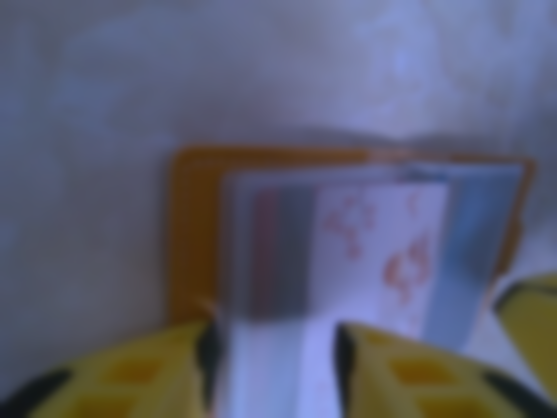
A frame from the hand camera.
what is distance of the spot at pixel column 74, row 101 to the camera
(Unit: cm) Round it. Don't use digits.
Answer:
six centimetres
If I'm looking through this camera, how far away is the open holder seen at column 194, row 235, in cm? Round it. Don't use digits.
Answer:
eight centimetres
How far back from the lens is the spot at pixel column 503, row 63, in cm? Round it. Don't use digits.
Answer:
fourteen centimetres
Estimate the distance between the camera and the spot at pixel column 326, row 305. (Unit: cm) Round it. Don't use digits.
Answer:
ten centimetres
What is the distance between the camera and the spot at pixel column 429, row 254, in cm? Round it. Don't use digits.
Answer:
twelve centimetres
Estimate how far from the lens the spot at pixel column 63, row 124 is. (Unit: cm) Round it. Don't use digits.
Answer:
six centimetres
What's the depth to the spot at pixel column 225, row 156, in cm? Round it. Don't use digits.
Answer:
eight centimetres
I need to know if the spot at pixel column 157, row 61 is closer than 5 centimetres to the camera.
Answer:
no
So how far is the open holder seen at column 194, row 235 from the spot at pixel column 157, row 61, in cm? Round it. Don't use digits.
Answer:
four centimetres
